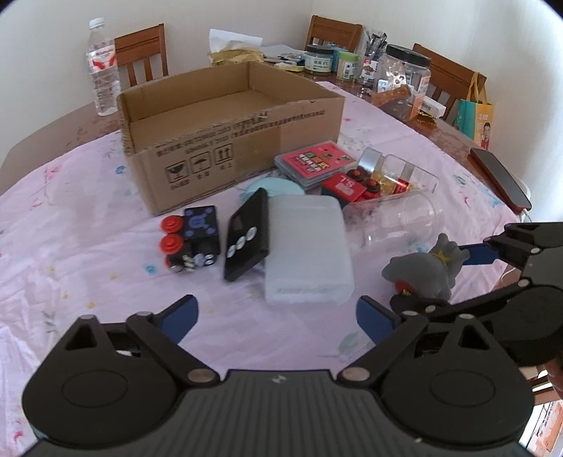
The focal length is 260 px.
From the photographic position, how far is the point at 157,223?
0.238m

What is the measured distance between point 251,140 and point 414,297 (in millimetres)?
203

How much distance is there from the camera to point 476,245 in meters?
0.173

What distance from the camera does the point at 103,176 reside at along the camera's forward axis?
28.4cm

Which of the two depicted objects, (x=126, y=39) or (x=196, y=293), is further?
(x=126, y=39)

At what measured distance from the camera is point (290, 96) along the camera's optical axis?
0.367 metres

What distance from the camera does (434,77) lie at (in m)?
0.840

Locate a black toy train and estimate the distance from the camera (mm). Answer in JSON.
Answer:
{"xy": [194, 239], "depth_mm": 199}

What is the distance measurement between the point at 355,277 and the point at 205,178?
169 millimetres

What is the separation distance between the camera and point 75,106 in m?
0.847

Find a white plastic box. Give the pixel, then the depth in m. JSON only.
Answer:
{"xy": [306, 246], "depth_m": 0.187}

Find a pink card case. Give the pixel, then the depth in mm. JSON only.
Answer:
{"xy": [313, 162], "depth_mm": 276}

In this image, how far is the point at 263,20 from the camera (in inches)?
44.03

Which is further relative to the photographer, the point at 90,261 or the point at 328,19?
the point at 328,19

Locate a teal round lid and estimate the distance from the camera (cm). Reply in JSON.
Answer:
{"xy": [278, 185], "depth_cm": 25.2}

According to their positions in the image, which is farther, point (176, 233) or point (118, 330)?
point (176, 233)

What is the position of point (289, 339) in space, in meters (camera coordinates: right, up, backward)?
(0.008, -0.074, -0.177)

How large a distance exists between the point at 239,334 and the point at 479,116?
1.101 meters

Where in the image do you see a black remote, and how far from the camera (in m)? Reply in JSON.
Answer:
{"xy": [246, 236], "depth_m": 0.199}

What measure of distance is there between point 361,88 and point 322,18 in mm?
1096

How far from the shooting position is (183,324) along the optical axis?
12.0 cm

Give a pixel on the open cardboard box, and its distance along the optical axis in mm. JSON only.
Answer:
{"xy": [229, 141], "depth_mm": 234}

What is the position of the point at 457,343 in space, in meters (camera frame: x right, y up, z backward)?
(0.058, -0.035, -0.065)
